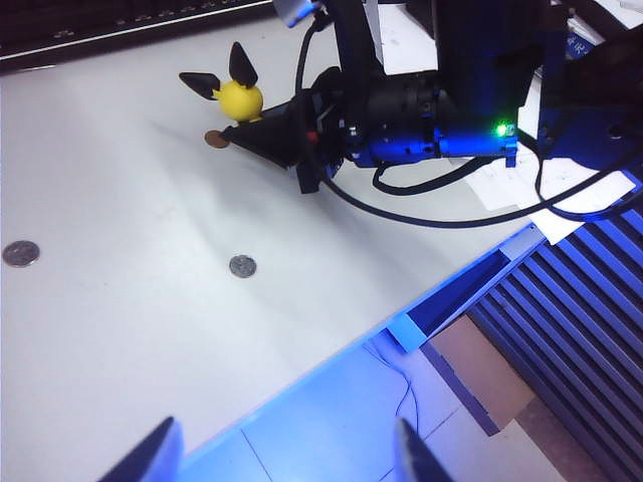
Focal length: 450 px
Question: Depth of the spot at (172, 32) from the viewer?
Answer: Approximately 439mm.

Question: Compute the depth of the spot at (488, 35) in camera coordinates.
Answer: I'd say 229mm.

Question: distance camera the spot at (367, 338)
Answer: That's 323mm.

